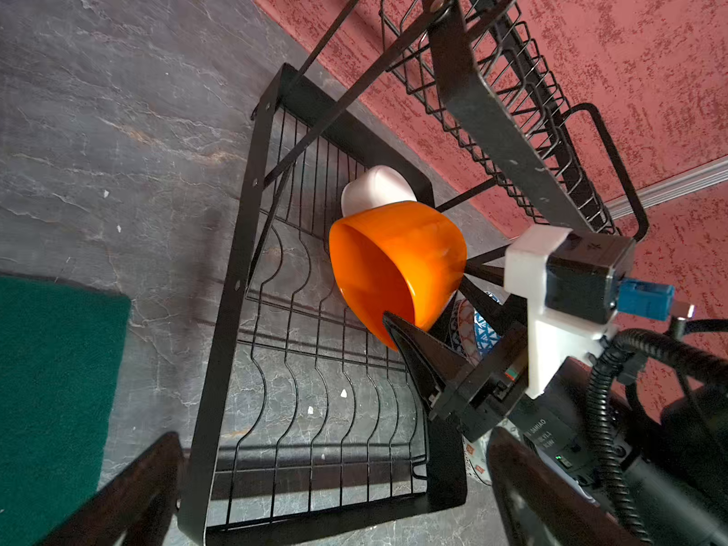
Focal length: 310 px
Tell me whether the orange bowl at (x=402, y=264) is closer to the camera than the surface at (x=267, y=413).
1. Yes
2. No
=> 1
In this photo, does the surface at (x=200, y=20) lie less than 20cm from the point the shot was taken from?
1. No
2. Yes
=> 1
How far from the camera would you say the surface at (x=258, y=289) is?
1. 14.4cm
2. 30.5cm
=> 2
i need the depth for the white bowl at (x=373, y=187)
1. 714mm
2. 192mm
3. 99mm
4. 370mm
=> 4
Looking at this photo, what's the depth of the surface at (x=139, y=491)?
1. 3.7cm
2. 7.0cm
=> 2
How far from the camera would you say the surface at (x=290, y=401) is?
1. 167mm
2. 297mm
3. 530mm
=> 2
